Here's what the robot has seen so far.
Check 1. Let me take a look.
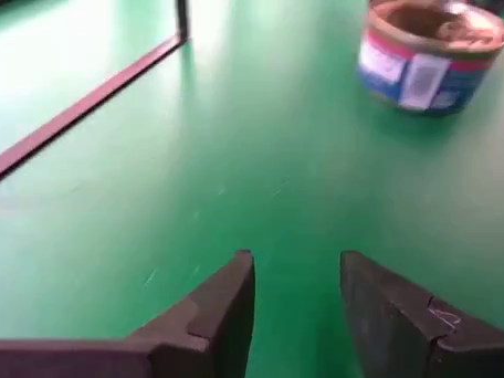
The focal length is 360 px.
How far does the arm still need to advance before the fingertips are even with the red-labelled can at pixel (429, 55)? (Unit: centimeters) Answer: 12.2
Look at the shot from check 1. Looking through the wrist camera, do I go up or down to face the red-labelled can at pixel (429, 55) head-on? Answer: up
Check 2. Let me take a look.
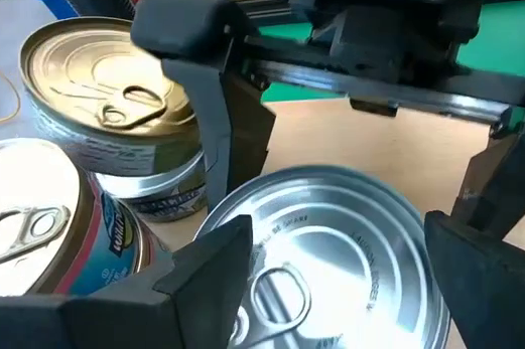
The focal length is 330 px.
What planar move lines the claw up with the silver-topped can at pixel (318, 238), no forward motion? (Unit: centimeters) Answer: 0.7 left; 1.3 down
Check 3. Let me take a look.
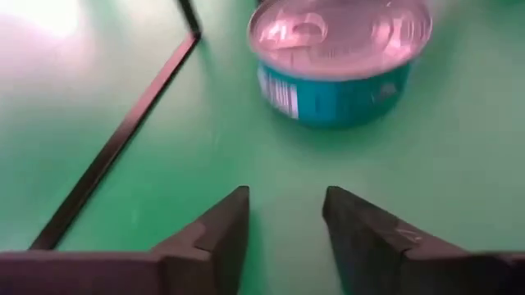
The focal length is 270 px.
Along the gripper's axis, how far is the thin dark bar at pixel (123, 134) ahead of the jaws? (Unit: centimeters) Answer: 4.4
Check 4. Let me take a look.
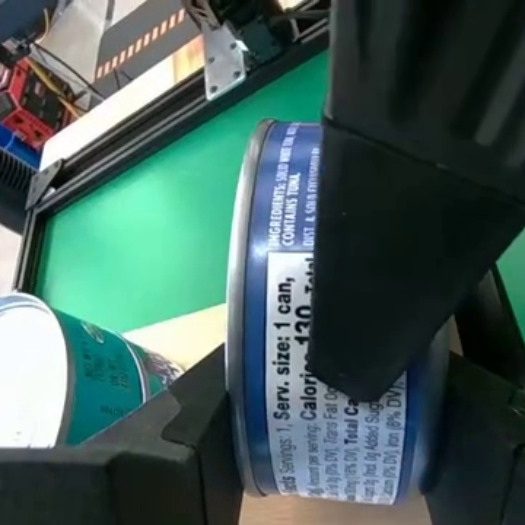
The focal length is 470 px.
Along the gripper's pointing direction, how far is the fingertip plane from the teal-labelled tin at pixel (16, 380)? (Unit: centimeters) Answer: 2.2
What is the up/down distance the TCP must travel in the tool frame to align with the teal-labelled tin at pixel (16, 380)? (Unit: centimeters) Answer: 2.3 down
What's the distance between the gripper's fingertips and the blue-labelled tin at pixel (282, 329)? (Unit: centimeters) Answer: 3.8
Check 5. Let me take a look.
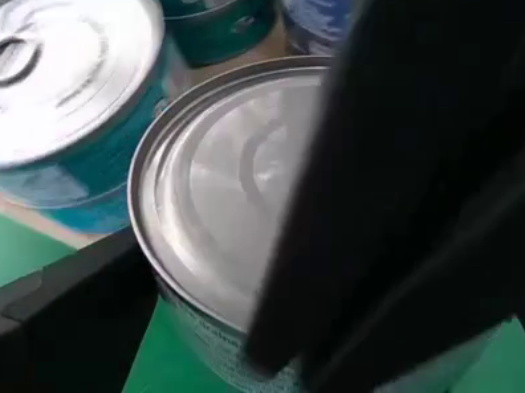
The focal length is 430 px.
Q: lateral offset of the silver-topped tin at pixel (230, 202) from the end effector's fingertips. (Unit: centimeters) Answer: 2.2 left
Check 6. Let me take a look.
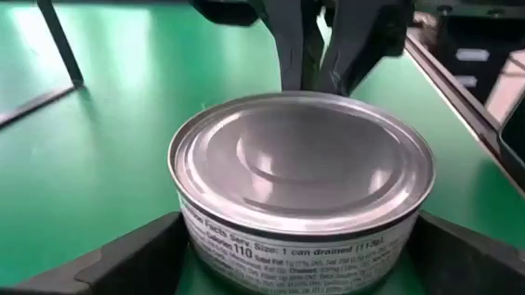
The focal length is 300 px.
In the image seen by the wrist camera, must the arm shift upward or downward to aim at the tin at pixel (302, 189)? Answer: up
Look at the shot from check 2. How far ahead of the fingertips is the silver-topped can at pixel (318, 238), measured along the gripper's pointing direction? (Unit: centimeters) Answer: 1.4
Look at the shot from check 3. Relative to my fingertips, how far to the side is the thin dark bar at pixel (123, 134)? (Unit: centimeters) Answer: 8.9 left
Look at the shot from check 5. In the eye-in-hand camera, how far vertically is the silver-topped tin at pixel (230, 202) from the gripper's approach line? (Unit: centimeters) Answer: 1.8 up
